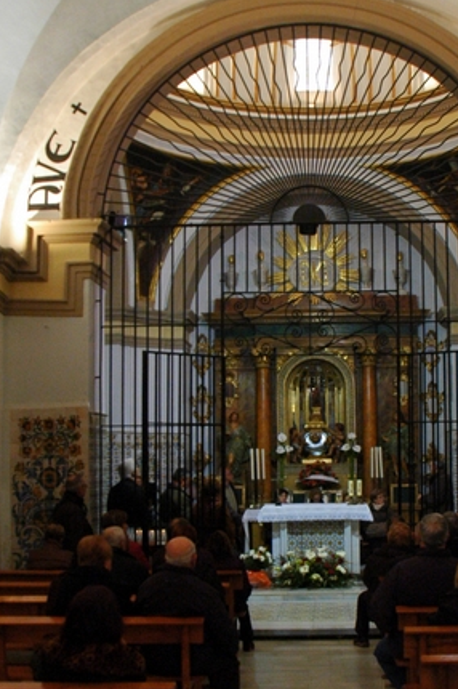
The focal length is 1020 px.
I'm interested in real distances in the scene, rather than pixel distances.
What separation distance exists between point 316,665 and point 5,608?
2522 millimetres

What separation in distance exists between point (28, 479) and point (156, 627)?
5864 millimetres

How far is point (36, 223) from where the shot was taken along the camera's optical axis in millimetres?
11409

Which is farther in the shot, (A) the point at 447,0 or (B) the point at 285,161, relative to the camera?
(B) the point at 285,161

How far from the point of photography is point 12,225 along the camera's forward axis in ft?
36.6

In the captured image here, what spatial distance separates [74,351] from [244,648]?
411cm

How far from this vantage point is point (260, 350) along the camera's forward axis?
56.2 ft

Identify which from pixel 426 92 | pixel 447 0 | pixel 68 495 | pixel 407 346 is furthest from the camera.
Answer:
pixel 407 346

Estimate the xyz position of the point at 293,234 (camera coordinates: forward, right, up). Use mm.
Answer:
(17937, 1137, 1901)

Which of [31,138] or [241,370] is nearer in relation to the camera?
[31,138]

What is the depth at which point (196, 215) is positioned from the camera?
17.1 m

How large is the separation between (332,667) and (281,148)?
8884mm

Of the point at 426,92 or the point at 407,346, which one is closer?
the point at 426,92

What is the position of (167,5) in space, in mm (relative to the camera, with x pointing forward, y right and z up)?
(11449, -659, 3673)

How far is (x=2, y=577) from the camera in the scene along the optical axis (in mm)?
8599

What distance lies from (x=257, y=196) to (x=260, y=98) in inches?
72.0

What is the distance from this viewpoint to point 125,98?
1188 cm

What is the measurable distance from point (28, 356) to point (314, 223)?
343cm

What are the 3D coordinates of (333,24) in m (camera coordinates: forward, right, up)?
(11.93, 1.21, 3.65)

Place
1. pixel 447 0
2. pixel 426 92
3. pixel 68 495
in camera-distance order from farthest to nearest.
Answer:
pixel 426 92
pixel 447 0
pixel 68 495

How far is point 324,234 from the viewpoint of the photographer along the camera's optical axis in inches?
691

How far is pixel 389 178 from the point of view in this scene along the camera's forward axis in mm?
16633

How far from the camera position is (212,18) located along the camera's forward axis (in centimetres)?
1192
